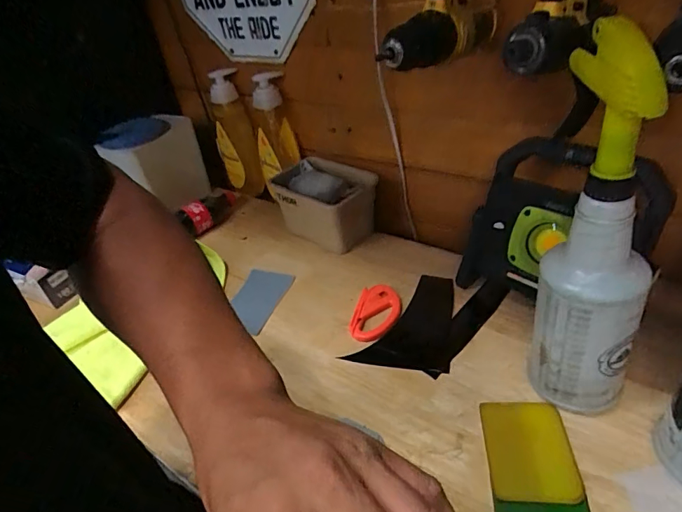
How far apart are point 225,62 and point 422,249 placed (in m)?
0.529

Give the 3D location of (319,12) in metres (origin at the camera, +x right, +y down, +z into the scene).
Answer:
(-0.031, -0.354, 0.656)

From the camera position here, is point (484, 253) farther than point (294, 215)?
No

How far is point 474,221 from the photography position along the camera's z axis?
624mm

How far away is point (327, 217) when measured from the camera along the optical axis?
68.6cm

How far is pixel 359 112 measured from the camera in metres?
0.750

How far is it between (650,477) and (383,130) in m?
0.562

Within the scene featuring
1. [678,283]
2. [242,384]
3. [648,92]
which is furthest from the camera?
[678,283]

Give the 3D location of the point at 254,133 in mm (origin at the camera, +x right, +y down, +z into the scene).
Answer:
(-162, -227, 831)

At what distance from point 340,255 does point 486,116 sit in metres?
0.289

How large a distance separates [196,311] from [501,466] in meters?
0.324

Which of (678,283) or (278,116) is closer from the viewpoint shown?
(678,283)

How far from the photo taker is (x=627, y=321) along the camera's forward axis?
15.37 inches

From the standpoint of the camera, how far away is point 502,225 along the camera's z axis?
0.560 metres

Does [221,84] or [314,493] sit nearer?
[314,493]

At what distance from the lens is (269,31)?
753mm

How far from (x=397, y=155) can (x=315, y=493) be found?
2.092 feet

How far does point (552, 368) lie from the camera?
17.40 inches

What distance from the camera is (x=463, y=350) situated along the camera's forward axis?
0.549 metres

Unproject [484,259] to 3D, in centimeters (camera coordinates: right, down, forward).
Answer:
(18.8, 0.5, 60.3)

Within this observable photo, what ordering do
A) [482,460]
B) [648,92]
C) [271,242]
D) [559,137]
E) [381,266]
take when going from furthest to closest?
1. [271,242]
2. [381,266]
3. [559,137]
4. [482,460]
5. [648,92]

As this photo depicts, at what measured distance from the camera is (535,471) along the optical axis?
418mm

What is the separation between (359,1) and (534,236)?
0.422 meters
